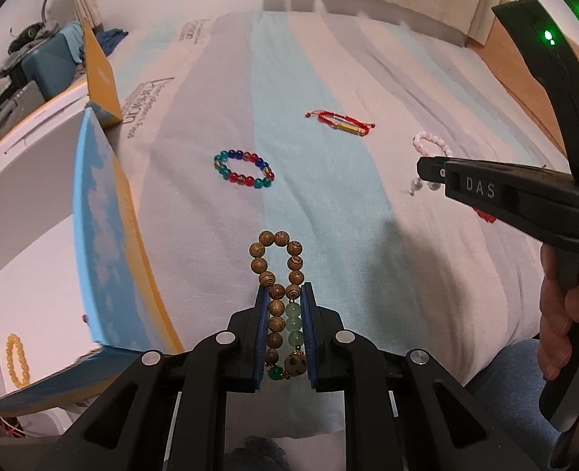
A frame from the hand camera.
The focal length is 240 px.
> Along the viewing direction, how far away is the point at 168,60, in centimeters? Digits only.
50.1
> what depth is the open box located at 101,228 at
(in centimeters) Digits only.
12.1
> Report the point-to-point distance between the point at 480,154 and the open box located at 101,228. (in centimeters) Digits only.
57.2
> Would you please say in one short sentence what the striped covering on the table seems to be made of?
It seems to be made of fabric.
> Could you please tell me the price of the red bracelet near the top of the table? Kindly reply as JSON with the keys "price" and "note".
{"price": null, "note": "The price can't be determined from the photo."}
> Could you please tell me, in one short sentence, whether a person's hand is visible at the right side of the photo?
Yes, part of a hand is visible at the right side.
